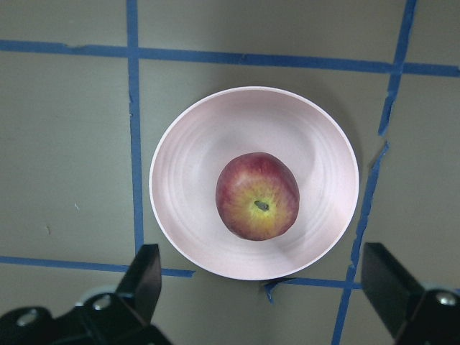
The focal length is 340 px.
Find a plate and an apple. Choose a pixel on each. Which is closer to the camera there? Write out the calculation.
Plate: at (238, 121), depth: about 31.6 cm
Apple: at (257, 197), depth: about 26.9 cm
Compare the depths: 26.9 < 31.6
Closer to the camera: apple
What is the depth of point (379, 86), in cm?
30.7
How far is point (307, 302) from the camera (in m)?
0.39
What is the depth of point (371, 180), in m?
0.34
